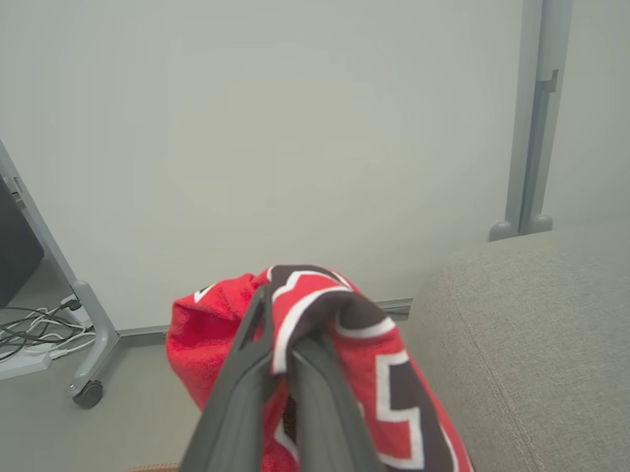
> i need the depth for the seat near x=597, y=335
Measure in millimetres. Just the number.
300
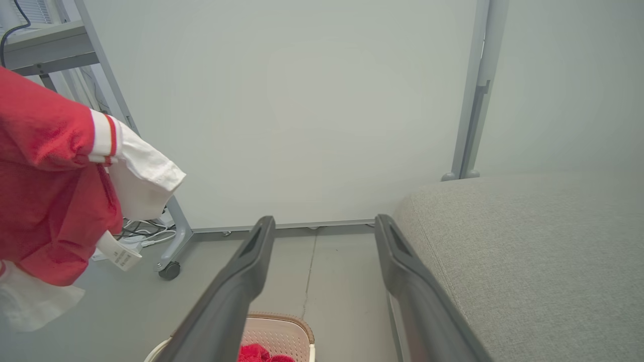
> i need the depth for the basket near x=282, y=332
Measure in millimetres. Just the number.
517
